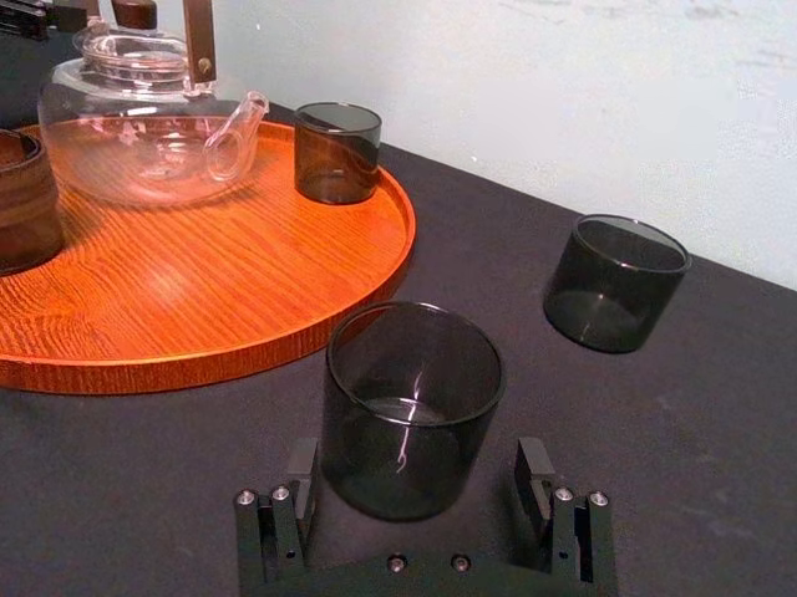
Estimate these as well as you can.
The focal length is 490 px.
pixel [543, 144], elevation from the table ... 45mm.
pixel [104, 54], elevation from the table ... 98mm.
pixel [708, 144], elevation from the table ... 82mm.
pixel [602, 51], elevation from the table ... 128mm.
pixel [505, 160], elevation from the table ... 20mm.
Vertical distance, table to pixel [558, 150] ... 43mm.
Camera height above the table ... 176mm.
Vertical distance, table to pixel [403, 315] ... 50mm.
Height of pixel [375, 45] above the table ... 89mm.
